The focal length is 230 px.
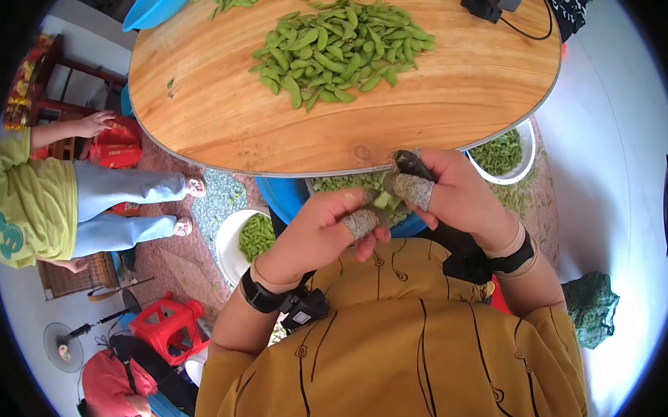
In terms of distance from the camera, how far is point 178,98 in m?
0.295

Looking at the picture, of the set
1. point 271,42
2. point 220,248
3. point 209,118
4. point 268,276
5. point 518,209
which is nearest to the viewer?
point 268,276

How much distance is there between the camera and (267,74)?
261 mm

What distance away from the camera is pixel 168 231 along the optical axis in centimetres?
106.3

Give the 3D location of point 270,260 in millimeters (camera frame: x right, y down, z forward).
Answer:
(-65, 53, 222)

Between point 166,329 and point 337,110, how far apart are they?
1484 mm

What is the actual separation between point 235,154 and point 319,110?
12.8 centimetres

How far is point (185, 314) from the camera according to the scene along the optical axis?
3.896 ft

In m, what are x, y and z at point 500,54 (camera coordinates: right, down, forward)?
(0.256, -0.237, 0.216)

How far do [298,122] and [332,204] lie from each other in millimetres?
125

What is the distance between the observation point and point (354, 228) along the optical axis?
0.683 feet

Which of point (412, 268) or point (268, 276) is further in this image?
point (412, 268)

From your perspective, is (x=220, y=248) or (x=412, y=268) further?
(x=220, y=248)

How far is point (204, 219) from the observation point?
3.765ft

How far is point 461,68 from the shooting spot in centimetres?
23.3

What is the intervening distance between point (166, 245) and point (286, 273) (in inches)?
58.05

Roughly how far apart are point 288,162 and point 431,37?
26.1cm

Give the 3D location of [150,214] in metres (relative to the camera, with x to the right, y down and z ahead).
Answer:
(-1.282, 0.045, 1.204)

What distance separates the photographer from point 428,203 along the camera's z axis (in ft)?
0.607

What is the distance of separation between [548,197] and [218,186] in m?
1.871

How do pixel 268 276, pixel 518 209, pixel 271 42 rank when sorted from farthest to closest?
pixel 518 209
pixel 271 42
pixel 268 276

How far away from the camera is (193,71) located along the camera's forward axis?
11.38 inches
